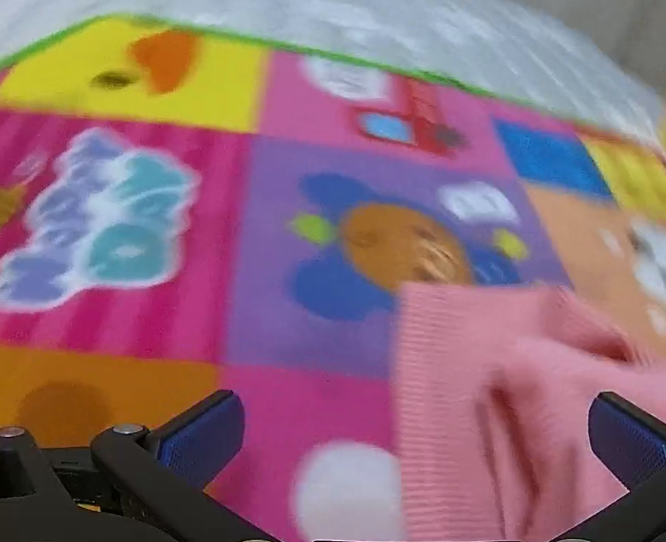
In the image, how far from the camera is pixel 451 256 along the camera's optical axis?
1.029 feet

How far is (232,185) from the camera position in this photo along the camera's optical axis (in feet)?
1.033

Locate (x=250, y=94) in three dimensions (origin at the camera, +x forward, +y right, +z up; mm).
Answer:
(402, -67, 135)

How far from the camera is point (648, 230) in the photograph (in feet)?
1.350

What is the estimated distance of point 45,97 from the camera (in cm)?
33.3

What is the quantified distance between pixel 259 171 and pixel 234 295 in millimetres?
110

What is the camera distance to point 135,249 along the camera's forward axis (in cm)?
25.9

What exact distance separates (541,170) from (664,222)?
0.134 meters

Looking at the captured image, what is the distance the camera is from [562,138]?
493 millimetres

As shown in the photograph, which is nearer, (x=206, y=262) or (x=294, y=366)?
(x=294, y=366)

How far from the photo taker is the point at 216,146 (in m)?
0.340

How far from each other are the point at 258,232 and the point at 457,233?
0.417 ft

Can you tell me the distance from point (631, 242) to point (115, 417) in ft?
1.279

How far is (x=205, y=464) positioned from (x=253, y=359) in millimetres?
112

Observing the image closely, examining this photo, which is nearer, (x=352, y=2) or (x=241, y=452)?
(x=241, y=452)

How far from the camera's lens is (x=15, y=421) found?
0.172 meters

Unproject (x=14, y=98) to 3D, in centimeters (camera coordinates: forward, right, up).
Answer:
(32.1, -23.1, 11.8)

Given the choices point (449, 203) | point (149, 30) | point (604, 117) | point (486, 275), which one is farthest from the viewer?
point (604, 117)

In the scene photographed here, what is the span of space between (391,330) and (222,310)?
0.079 m

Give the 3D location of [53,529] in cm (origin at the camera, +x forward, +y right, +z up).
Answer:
(6.4, -4.2, -3.6)

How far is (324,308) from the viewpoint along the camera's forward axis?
257mm

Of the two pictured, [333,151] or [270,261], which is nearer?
[270,261]

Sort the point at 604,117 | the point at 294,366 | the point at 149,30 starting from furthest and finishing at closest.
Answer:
the point at 604,117
the point at 149,30
the point at 294,366
